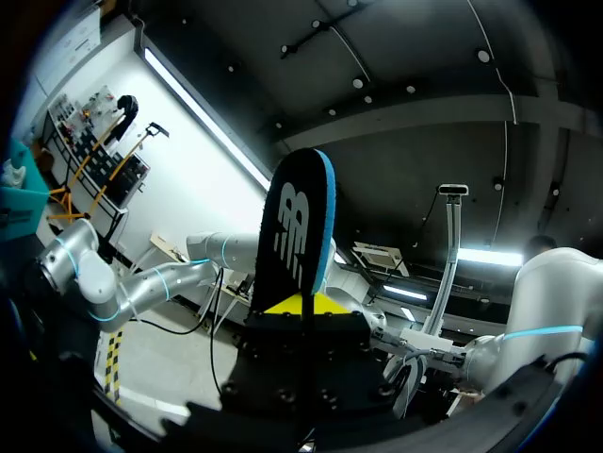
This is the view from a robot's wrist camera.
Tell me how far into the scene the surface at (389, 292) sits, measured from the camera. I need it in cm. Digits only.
494.7
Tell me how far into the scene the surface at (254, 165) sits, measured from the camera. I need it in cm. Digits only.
286.4
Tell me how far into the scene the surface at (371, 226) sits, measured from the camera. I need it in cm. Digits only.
399.4
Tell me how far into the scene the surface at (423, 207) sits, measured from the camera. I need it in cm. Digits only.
271.9
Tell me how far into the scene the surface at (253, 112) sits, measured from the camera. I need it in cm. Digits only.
285.1
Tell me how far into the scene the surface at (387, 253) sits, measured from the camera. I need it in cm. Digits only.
337.8
